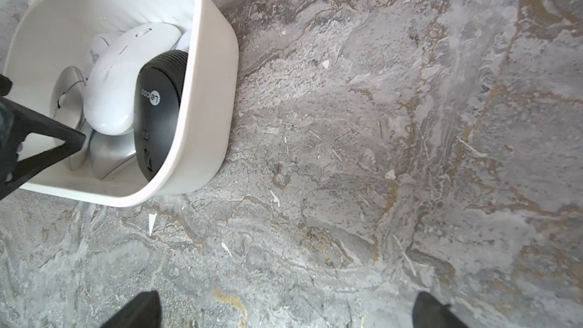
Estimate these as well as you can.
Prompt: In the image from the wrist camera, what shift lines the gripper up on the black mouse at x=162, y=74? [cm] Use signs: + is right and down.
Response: -8.3, -4.9

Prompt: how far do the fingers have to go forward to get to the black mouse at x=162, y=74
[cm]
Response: 11.8

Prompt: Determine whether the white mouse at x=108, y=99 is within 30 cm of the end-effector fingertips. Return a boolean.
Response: true

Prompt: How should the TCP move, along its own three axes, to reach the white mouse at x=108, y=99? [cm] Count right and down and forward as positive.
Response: -14.0, -2.6, 14.3

